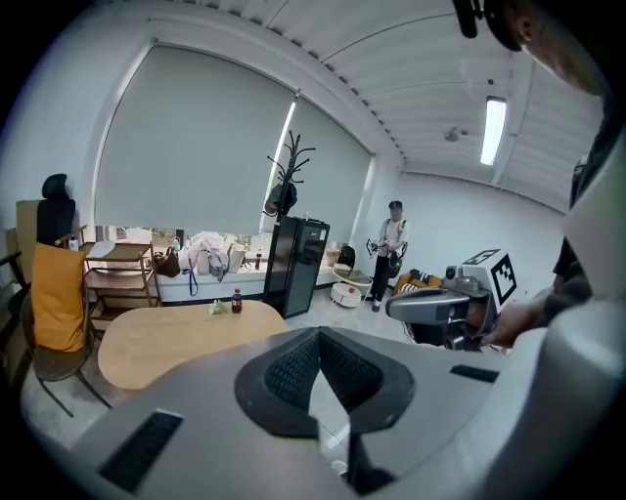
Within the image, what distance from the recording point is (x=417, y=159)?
2.44 m

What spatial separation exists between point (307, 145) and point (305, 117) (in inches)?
14.55

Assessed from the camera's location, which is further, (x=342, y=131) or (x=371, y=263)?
(x=371, y=263)

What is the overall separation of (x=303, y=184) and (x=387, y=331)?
7.085ft

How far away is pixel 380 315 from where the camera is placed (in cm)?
196.6

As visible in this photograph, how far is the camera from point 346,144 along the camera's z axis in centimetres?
195.2

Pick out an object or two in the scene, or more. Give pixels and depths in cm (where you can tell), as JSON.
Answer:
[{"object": "person", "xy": [391, 255]}, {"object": "bottle", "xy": [236, 302], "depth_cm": 77.2}]

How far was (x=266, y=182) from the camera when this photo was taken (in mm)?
1495

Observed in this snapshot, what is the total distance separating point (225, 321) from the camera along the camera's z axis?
0.71 meters

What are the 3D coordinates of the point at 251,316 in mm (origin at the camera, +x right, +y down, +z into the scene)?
(-384, 401, 816)

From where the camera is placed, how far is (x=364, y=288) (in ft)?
7.51

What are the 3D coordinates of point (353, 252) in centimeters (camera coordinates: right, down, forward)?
(65.2, 2.1, 245.6)

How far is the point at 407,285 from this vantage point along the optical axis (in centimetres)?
243.5

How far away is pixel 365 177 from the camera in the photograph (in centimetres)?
246.9

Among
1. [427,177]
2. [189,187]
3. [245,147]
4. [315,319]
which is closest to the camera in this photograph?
[189,187]

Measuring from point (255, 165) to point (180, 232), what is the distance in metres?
1.01

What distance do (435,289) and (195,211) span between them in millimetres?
1691

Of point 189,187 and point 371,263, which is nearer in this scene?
point 189,187
